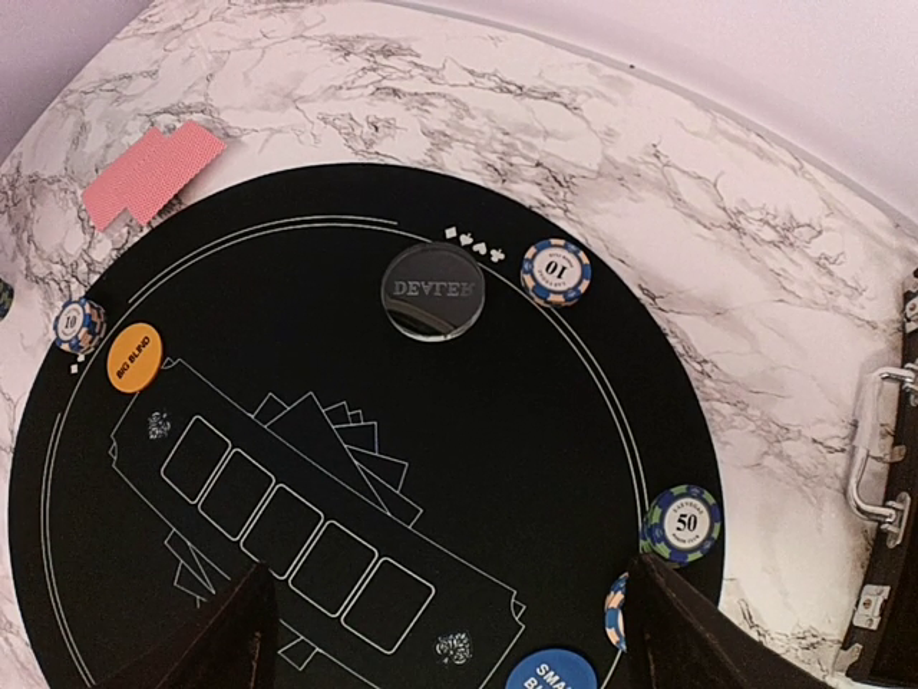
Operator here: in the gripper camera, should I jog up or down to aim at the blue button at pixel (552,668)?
down
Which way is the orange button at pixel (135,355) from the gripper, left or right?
left
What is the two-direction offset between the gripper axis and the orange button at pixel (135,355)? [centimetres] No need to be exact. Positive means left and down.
21, 5
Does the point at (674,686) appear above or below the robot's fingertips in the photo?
below
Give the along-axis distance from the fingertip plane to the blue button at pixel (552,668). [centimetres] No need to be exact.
6
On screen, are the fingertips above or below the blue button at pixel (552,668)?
above
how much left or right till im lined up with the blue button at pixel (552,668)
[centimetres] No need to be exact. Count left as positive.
-5
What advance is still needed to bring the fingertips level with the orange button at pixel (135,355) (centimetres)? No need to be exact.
19
